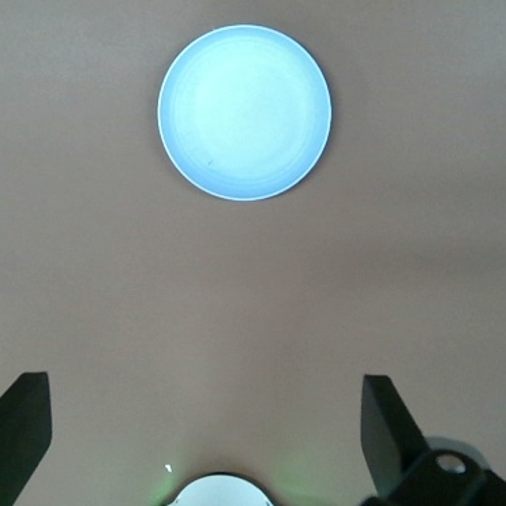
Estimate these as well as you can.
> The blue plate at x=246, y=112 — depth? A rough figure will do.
Approximately 62 centimeters
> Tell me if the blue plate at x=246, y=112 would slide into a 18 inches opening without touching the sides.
Yep
